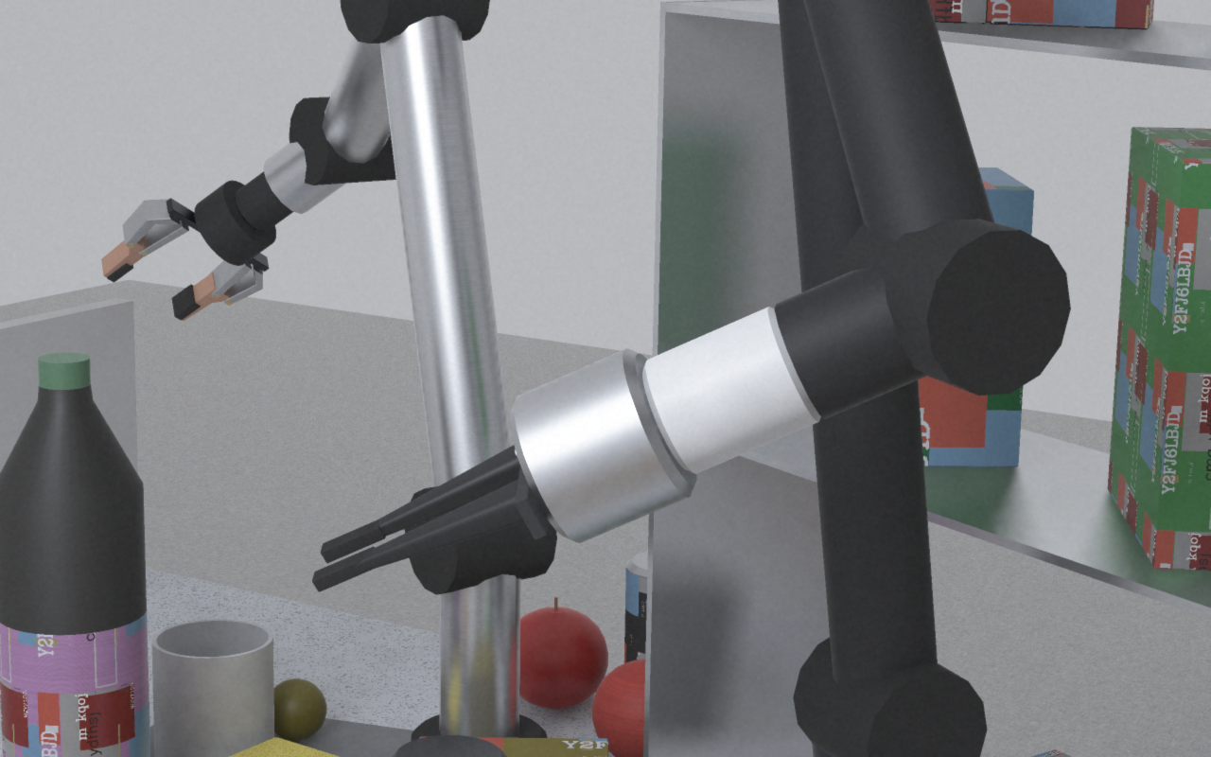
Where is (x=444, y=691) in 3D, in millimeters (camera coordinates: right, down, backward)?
(-106, 205, -1548)

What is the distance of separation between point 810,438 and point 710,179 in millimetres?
173

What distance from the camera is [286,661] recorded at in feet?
5.904

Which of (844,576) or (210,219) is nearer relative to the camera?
(844,576)

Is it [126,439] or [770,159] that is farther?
[126,439]

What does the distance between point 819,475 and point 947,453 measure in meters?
0.211

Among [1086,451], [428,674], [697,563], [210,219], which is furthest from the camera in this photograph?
[210,219]

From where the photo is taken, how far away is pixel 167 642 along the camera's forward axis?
1.603 m

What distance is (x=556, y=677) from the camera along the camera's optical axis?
1677 mm

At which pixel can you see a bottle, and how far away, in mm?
(72, 580), 1370 mm

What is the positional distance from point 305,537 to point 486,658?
11.057ft

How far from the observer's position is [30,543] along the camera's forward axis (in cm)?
136.6

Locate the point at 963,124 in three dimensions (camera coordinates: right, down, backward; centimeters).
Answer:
(15.6, -11.1, -102.7)

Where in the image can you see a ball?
(298,709)

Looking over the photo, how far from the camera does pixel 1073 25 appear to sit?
1.268m

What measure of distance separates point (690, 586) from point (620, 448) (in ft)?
1.715

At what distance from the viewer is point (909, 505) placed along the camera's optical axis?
1.164m

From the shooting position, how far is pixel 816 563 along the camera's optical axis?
1573 millimetres

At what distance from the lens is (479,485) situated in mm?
1062
